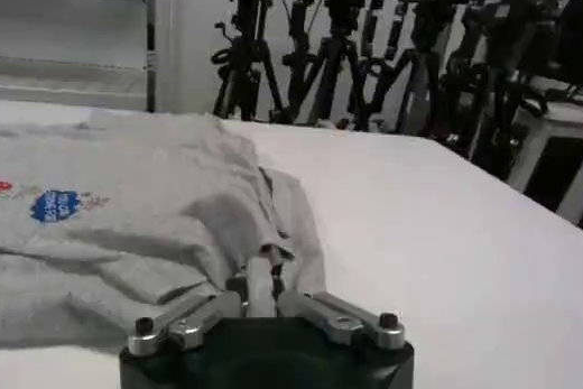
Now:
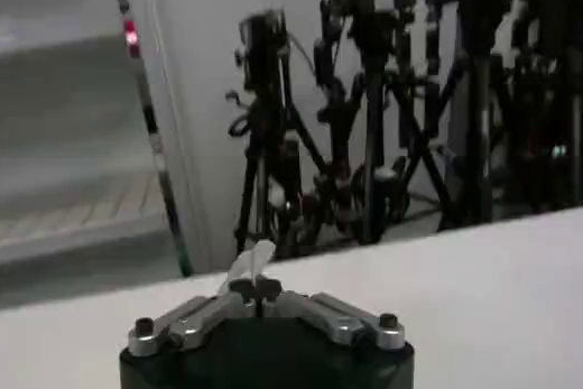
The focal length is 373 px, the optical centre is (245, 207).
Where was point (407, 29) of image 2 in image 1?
[375, 13]
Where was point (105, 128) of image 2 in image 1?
[109, 23]
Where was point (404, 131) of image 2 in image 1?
[353, 99]
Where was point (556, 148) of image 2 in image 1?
[451, 135]
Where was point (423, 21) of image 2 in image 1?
[391, 12]
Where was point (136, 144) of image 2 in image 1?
[132, 44]
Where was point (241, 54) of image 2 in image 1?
out of view
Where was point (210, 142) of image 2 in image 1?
[196, 65]
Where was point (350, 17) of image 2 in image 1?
out of view
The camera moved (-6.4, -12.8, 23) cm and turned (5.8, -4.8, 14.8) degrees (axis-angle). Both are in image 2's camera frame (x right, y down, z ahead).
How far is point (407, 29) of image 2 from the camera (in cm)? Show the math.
Same point in image 1: (375, 13)
Lens distortion: small
Corrected for the turn = (375, 13) rotated by (-5.8, 4.8, -14.8) degrees = (355, 24)
Shift in x = 355 - 407 = -52 px
Pixels from centre = 355 - 245 = 110 px
Depth = (focal length × move right - pixels from centre × move ahead) / shift = (373 × (-6.4) - 110 × 23) / (-52) = (-2387.2 - 2530) / (-52) = -4917.2 / (-52) = 94.6 cm
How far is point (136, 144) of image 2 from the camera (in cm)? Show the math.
Same point in image 1: (132, 44)
Lens distortion: small
Corrected for the turn = (132, 44) rotated by (-5.8, 4.8, -14.8) degrees = (138, 118)
Shift in y = 118 - 144 = -26 px
Pixels from centre = 118 - 207 = -89 px
Depth = (focal length × move down - pixels from centre × move ahead) / shift = (373 × (-12.8) - (-89) × 23) / (-26) = (-4774.4 - (-2047)) / (-26) = -2727.4 / (-26) = 104.9 cm
